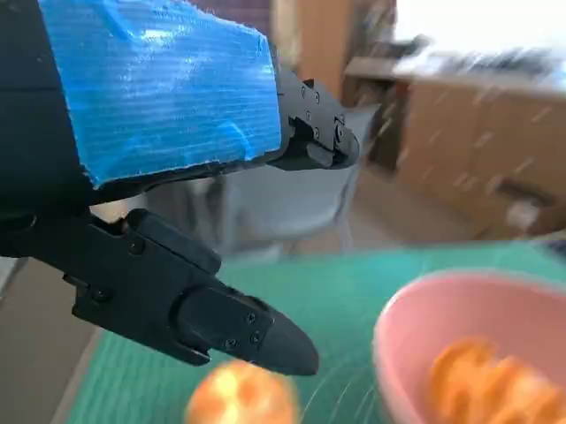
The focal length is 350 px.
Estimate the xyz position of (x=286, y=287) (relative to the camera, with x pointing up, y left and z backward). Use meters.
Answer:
(-0.083, -0.006, -0.394)

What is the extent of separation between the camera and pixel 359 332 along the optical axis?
0.34 metres

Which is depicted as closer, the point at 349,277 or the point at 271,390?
the point at 271,390

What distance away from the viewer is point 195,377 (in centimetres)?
28.0

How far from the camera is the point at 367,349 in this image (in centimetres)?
31.7

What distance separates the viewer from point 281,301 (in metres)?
0.37

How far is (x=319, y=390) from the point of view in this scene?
0.28 metres

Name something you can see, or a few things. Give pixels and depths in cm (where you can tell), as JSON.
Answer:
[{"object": "bowl", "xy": [459, 336], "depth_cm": 27.6}, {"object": "bread", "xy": [482, 389]}]

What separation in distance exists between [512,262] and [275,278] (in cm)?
32.2

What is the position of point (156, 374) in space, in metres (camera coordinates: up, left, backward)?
(-0.131, 0.103, -0.282)

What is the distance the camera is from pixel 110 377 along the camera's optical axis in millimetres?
277

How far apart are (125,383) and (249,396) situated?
0.394 feet

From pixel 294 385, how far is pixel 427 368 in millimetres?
105

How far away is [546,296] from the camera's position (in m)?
0.26

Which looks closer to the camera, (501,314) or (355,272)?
(501,314)

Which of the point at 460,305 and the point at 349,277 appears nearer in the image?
the point at 460,305

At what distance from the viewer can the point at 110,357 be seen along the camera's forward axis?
294 mm

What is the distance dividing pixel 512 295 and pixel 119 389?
0.32 meters
